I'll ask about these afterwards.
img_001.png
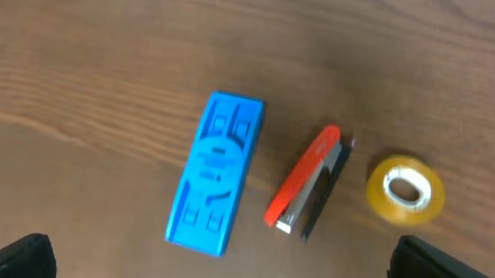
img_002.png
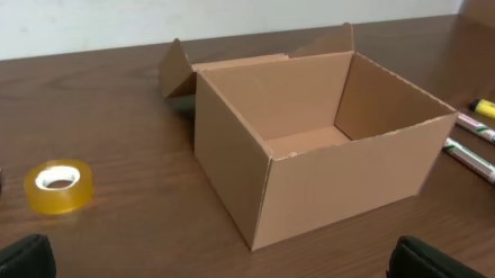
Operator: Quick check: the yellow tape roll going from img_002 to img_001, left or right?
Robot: right
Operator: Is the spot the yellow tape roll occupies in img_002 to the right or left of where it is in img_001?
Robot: left
